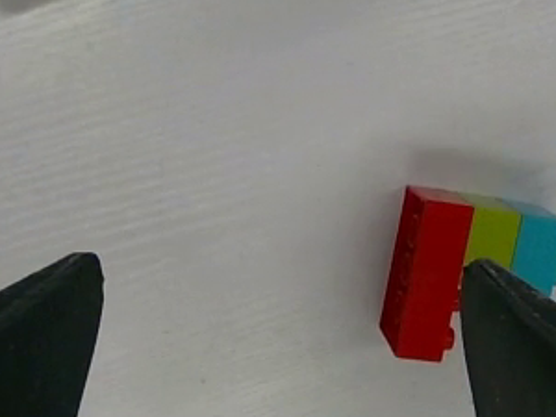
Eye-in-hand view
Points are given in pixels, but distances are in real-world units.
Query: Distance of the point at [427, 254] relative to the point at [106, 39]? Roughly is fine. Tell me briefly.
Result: approx 15 centimetres
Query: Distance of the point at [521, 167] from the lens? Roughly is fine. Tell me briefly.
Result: The point at [521, 167] sits about 30 centimetres away.
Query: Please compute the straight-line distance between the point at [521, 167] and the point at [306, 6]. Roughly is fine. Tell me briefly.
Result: ~11 centimetres
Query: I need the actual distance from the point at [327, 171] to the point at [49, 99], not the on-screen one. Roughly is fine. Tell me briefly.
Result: It comes to 11 centimetres.
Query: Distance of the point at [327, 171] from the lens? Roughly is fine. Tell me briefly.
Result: I'd say 29 centimetres.
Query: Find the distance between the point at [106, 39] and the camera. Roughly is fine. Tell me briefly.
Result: About 28 centimetres from the camera.
